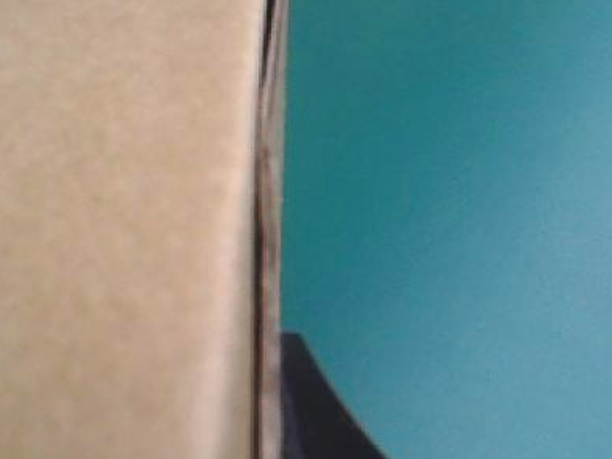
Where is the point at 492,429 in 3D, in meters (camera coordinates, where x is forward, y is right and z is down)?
(0.264, 0.059, 0.064)

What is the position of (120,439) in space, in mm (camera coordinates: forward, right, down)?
(65, -15, 17)

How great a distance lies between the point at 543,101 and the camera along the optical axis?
0.357m

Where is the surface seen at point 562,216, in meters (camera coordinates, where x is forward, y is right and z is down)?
(0.318, 0.100, -0.005)

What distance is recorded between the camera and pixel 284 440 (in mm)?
88

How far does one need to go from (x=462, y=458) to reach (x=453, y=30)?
0.212 metres

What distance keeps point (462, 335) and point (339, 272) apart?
4.9cm

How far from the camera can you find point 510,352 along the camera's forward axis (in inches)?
11.06

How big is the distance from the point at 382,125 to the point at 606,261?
10.3 cm

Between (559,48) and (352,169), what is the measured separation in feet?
0.418

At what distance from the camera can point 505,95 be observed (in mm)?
358

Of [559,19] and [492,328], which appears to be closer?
[492,328]

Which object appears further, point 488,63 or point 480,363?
point 488,63

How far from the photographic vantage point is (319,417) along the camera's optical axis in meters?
0.094

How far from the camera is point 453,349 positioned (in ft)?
0.919

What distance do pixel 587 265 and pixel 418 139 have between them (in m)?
0.084

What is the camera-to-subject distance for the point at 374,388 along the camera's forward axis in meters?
0.269

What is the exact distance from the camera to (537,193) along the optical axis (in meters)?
0.325

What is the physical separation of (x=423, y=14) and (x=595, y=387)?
0.200 meters

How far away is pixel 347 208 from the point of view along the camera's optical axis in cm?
31.5
